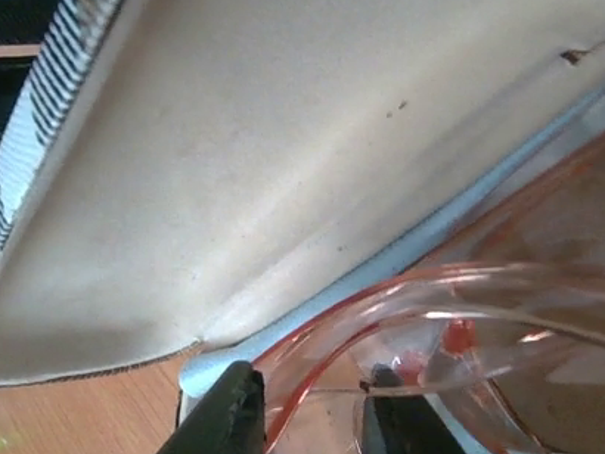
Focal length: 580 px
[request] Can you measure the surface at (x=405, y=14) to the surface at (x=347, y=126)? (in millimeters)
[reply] about 18 mm
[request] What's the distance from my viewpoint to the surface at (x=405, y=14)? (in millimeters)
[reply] about 65 mm
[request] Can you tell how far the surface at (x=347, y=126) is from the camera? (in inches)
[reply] about 3.1 in
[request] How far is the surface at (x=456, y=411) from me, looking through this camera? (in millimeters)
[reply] about 110 mm
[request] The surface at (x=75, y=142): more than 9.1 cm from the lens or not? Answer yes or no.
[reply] no
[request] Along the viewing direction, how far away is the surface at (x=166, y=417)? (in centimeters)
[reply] about 20.3 cm
